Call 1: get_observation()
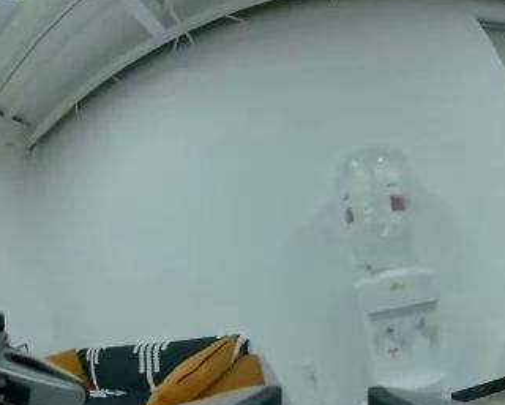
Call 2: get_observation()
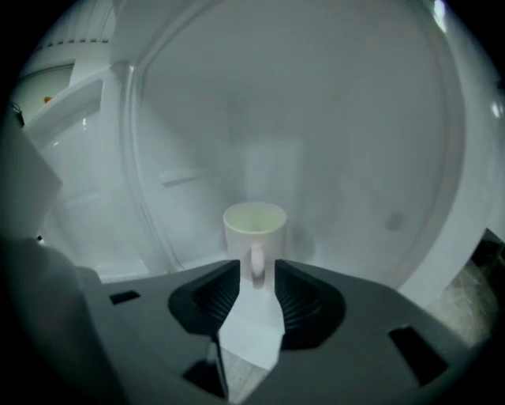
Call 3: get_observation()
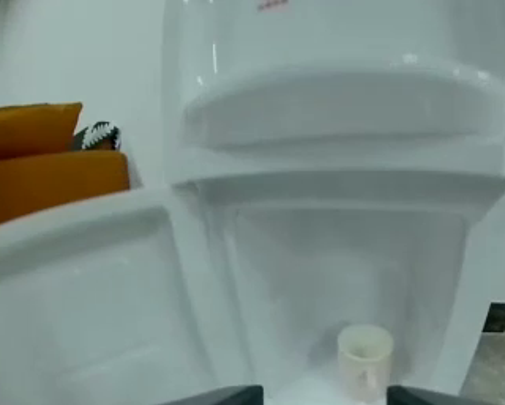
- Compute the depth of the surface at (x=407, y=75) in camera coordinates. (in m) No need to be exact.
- 0.1 metres
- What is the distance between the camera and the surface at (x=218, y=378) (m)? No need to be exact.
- 0.3 metres
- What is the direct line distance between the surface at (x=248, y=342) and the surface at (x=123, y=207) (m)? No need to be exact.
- 0.2 metres
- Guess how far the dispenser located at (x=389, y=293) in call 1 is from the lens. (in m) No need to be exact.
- 0.6 metres
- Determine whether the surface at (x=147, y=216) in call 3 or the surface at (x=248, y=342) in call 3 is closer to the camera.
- the surface at (x=147, y=216) in call 3
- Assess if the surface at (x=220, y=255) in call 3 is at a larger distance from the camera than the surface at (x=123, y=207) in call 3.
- yes
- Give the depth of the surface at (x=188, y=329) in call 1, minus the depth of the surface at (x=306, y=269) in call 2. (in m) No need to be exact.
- 1.2 metres
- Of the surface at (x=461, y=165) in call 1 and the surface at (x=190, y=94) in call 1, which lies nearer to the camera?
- the surface at (x=461, y=165) in call 1
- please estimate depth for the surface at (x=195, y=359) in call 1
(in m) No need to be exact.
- 0.8 metres
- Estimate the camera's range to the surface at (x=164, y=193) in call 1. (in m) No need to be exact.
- 1.6 metres
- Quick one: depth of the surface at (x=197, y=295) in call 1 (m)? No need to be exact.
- 1.3 metres
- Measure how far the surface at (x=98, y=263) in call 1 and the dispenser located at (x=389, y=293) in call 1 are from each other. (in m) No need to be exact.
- 1.9 metres
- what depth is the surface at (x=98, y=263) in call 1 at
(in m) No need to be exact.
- 1.7 metres
